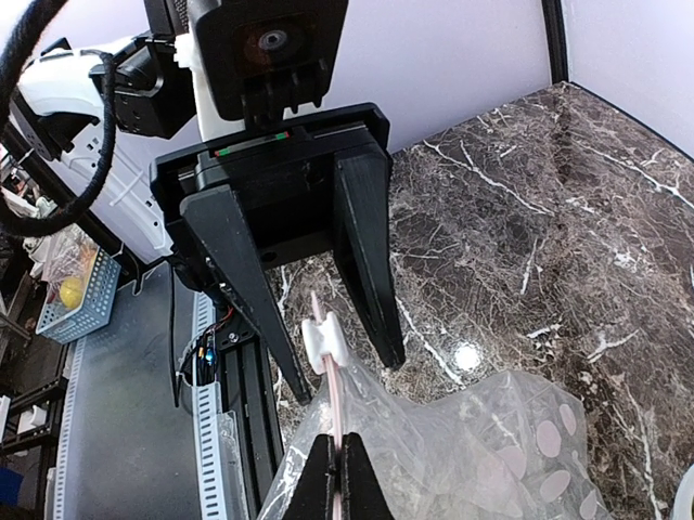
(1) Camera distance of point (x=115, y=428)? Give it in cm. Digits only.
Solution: 49.2
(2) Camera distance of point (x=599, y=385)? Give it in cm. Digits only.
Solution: 29.0
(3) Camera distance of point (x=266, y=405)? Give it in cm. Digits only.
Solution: 42.9
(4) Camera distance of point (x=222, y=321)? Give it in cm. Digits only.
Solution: 53.6
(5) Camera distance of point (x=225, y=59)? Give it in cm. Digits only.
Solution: 7.6
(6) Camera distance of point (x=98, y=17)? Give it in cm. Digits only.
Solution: 40.1
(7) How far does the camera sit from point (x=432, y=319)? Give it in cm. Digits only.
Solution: 41.7
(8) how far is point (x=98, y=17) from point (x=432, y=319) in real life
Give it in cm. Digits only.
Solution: 64.6
